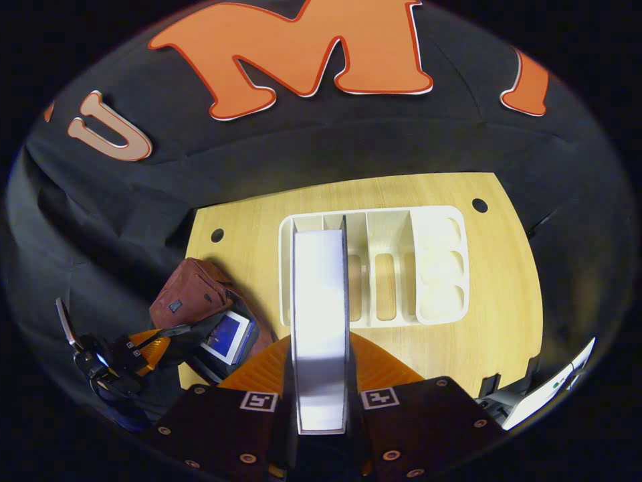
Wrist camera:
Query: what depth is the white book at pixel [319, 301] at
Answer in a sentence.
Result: That's 12.1 cm.
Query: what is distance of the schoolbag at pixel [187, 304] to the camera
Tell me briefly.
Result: 48.6 cm or so.
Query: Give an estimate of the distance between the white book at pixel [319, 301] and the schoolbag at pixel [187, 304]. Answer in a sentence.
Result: That's roughly 53.9 cm.
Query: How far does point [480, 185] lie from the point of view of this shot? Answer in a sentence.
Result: Point [480, 185] sits about 54.0 cm away.
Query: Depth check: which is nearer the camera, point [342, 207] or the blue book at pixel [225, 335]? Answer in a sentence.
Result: The blue book at pixel [225, 335] is nearer the lens.
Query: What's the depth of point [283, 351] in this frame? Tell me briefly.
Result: Roughly 11.8 cm.
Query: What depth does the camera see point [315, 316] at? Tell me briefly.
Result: 11.9 cm, roughly.
